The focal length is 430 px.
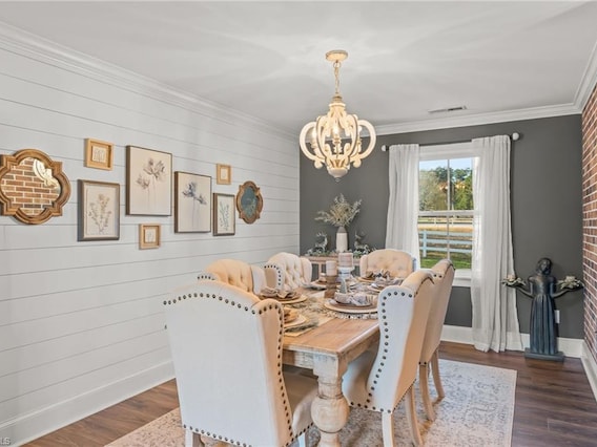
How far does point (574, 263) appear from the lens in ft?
14.2

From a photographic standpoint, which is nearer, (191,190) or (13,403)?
(13,403)

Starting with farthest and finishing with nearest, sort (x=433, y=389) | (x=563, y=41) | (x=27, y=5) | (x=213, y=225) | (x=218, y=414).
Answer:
(x=213, y=225) → (x=433, y=389) → (x=563, y=41) → (x=27, y=5) → (x=218, y=414)

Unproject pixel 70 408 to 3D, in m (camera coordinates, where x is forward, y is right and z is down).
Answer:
(2.95, -1.55, 1.26)

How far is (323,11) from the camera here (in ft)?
7.77

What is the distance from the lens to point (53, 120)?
2866 millimetres

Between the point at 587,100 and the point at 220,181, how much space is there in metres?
3.50

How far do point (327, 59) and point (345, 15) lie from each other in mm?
584

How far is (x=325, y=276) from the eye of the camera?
3299 mm

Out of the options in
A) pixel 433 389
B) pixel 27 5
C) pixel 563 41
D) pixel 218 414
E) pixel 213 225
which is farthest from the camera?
pixel 213 225

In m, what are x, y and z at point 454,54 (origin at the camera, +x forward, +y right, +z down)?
(2.97, 1.08, -1.17)

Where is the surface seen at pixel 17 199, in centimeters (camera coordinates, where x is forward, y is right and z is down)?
(261, -169, -14)

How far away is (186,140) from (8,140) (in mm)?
1557

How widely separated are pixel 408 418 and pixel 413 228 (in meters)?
2.80

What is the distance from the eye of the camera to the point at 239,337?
1.75 m

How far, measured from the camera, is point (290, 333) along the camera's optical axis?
2.16 meters

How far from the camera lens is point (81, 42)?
2794 millimetres

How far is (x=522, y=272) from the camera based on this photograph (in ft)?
14.9

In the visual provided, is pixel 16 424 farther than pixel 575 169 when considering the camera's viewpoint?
No

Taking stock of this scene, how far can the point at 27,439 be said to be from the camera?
2.69m

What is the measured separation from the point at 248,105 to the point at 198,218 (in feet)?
4.04

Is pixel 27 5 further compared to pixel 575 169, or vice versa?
pixel 575 169

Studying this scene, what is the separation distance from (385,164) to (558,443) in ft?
11.2
